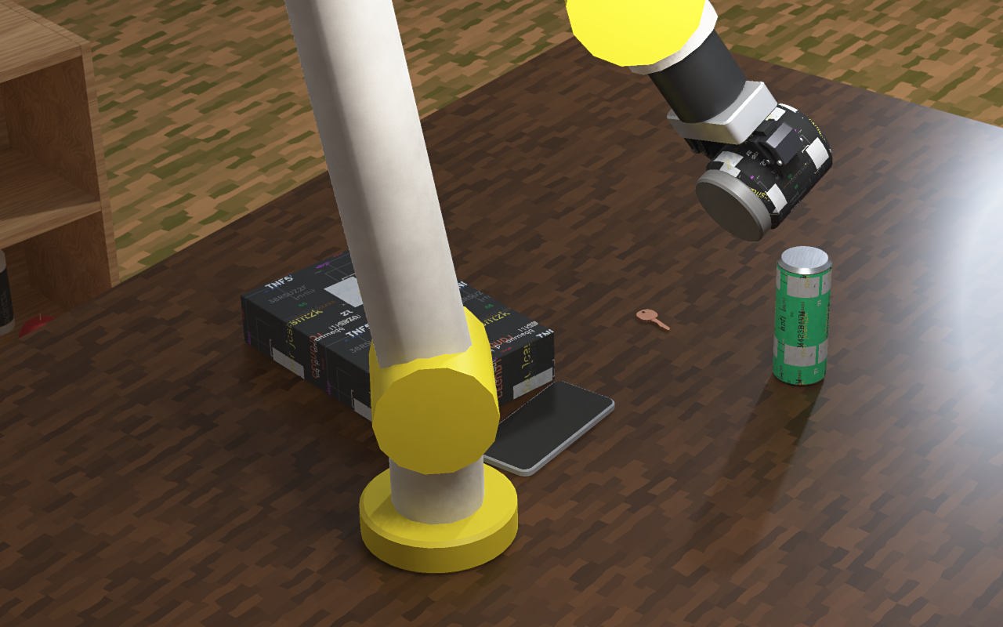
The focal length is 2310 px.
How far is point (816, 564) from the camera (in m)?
2.04
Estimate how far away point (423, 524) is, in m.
2.05
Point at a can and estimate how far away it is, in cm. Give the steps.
Position in the image: (802, 316)
Edge pixels: (799, 386), (805, 246)
Size in pixels = sqrt((805 - 799)^2 + (386 - 246)^2) = 140 px
Actual size: about 14.0 cm
Depth = focal length * actual size / size in pixels = 2310 * 14.0 / 140 = 231.0 cm
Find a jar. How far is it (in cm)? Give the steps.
Position in the image: (757, 185)
Edge pixels: (737, 144), (797, 205)
Size in pixels = sqrt((797 - 737)^2 + (205 - 144)^2) = 86 px
Actual size: about 7.1 cm
Depth = focal length * actual size / size in pixels = 2310 * 7.1 / 86 = 190.7 cm
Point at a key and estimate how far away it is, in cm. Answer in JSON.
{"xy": [650, 318], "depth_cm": 241.1}
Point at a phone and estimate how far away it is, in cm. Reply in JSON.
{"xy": [545, 427], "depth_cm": 222.7}
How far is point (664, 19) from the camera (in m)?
1.80
